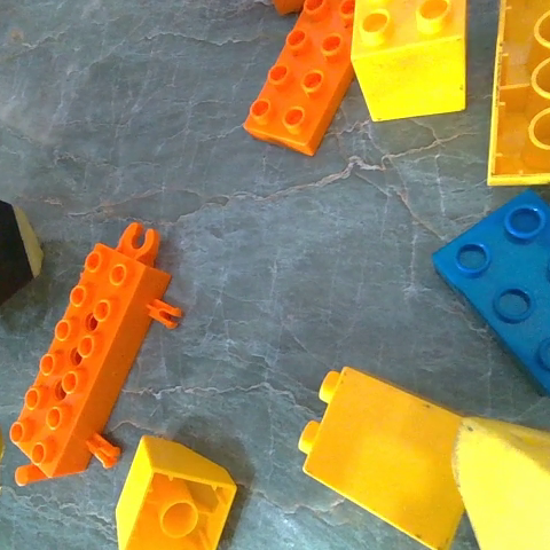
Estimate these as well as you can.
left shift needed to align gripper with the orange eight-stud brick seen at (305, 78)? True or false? false
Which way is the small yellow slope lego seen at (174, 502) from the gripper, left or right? left
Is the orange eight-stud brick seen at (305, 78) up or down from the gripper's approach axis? up
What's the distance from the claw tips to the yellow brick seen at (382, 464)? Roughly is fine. 5 centimeters
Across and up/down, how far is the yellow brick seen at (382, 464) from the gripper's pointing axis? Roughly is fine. right: 4 centimeters; down: 2 centimeters
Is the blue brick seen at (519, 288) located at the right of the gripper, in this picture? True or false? true
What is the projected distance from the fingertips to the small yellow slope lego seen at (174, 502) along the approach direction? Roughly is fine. 3 centimeters
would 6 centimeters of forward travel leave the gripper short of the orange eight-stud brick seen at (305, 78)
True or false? true
